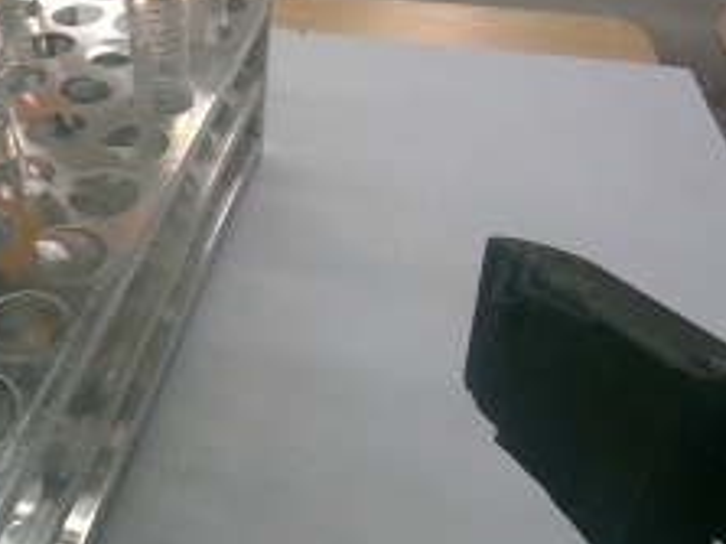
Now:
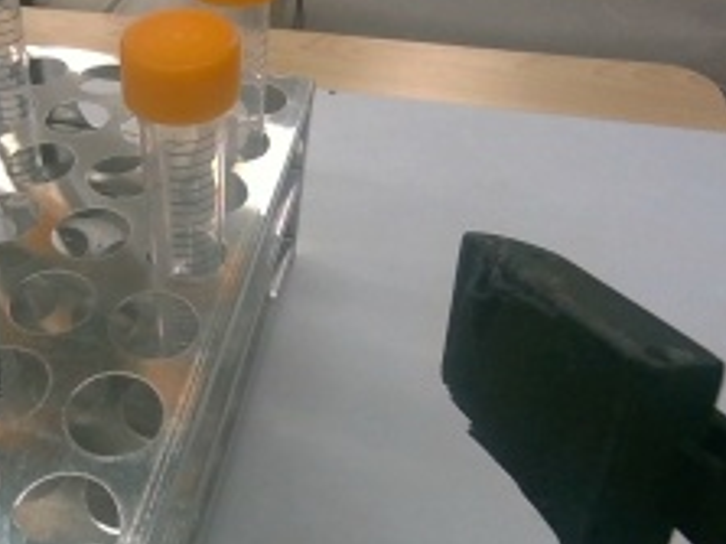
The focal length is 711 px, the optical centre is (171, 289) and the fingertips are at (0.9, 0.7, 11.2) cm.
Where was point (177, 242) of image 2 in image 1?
[153, 77]
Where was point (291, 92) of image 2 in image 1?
out of view
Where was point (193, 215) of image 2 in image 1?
[165, 54]
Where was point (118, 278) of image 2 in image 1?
[110, 115]
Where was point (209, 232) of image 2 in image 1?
[179, 72]
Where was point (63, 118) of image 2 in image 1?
[64, 18]
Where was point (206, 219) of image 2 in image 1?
[176, 60]
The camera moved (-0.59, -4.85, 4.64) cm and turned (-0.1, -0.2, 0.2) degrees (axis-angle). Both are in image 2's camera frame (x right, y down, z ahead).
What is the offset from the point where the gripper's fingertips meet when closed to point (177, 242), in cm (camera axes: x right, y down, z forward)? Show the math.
In image 1: (153, 77)
Lens distortion: small
Without the rotation = (153, 77) rotated by (0.1, 0.2, -0.2) degrees = (155, 76)
Shift in y = 76 - 242 = -166 px
Pixels from centre = 76 - 289 = -213 px
Depth = (focal length × move down - pixels from centre × move ahead) / shift = (711 × (-4.85) - (-213) × 4.64) / (-166) = (-3448.35 - (-988.32)) / (-166) = -2460.03 / (-166) = 14.8 cm
Right of the camera = (x - centre x) × depth / focal length = (177 - 171) × 14.8 / 711 = 0.1 cm
Down from the camera = (y - centre y) × depth / focal length = (242 - 289) × 14.8 / 711 = -1.0 cm
Offset = (right, down, depth) - fingertips = (0.1, -1.0, 14.8) - (0.9, 0.7, 11.2) = (-0.8, -1.7, 3.6) cm
Between the fingers? no
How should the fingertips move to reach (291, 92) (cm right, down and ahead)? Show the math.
In image 1: out of view, so can't triangulate
Estimated depth ≈ 21.6 cm
Right of the camera = (x - centre x) × depth / focal length = (291 - 171) × 21.6 / 711 = 3.6 cm
Down from the camera = (y - centre y) × depth / focal length = (92 - 289) × 21.6 / 711 = -6.0 cm
Offset = (right, down, depth) - fingertips = (3.6, -6.0, 21.6) - (0.9, 0.7, 11.2) = (2.7, -6.7, 10.4) cm
Between the fingers? no
